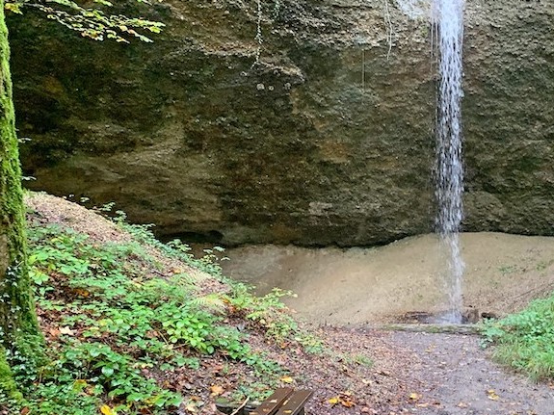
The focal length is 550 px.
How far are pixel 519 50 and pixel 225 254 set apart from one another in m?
7.98

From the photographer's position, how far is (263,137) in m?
12.0

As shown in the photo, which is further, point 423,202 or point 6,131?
point 423,202

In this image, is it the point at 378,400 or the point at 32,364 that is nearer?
the point at 32,364

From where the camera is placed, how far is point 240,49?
10835 millimetres

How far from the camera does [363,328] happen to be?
9.54 meters

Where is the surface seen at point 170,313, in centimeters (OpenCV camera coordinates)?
(-97, 98, 529)

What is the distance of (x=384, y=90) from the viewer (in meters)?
11.6

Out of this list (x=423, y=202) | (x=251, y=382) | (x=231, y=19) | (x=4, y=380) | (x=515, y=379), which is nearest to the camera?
(x=4, y=380)

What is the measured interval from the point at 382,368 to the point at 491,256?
662 cm

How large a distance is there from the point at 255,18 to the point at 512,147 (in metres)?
6.14

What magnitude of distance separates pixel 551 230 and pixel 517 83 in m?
3.50

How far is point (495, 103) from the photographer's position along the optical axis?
455 inches

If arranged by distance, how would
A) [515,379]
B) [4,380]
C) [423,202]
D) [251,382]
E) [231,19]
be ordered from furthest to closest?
[423,202] → [231,19] → [515,379] → [251,382] → [4,380]

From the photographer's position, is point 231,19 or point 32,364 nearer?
point 32,364

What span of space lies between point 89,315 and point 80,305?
0.18m

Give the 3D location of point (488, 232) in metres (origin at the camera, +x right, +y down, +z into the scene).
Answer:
(4.98, 0.59, 12.48)

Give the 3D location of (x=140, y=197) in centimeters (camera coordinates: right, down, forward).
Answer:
(-290, -20, 1249)

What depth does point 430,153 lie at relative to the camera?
39.8ft

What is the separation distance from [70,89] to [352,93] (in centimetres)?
546

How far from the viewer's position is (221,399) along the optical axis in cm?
436

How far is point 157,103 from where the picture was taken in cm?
1144

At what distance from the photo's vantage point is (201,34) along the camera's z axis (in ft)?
34.7
